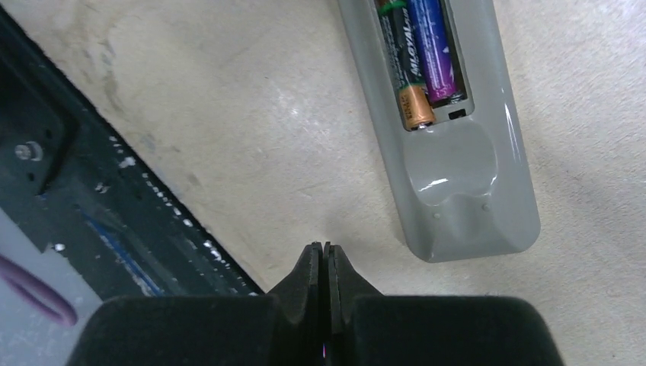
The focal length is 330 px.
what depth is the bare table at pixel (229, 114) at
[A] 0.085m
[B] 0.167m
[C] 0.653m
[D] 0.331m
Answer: [B]
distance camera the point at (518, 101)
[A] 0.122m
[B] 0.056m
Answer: [A]
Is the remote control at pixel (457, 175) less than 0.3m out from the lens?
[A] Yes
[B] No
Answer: [A]
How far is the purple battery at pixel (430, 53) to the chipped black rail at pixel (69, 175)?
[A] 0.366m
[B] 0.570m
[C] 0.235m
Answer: [C]
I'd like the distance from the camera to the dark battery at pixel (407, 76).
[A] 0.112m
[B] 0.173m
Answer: [A]
